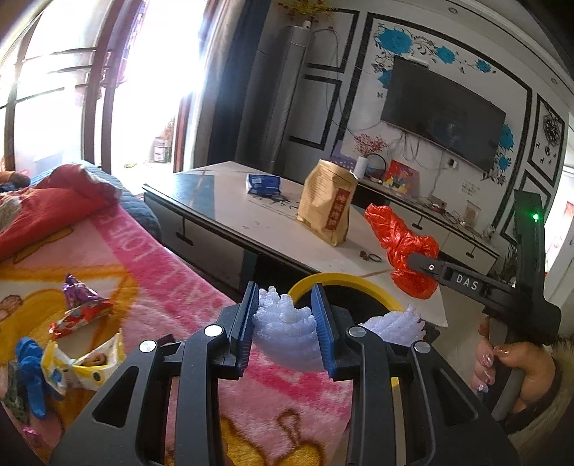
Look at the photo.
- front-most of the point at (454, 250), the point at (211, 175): point at (211, 175)
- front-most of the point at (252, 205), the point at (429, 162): point at (252, 205)
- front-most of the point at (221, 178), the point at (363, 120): point at (221, 178)
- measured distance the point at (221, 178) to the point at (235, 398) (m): 1.05
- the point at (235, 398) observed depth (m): 0.17
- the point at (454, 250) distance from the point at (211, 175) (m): 2.02
